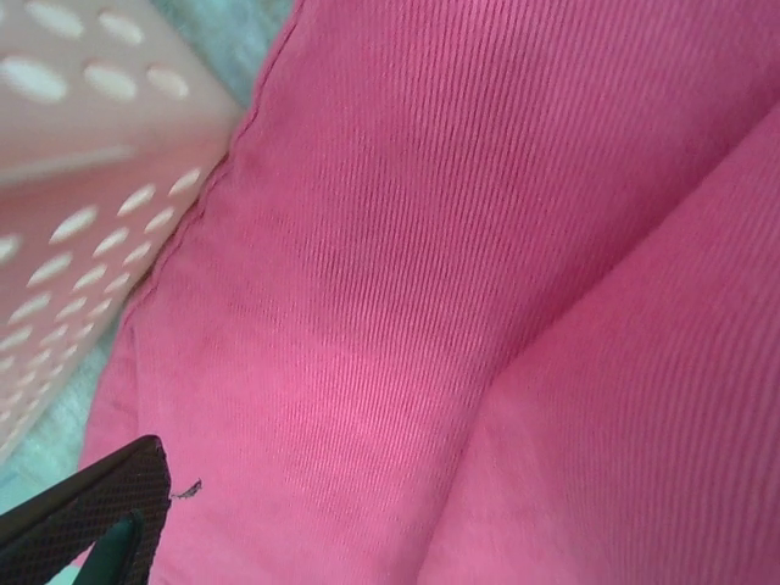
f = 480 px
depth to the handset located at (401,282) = No handset visible
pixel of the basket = (73,159)
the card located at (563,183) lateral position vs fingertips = Card not found
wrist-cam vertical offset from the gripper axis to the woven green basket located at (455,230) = No woven green basket visible
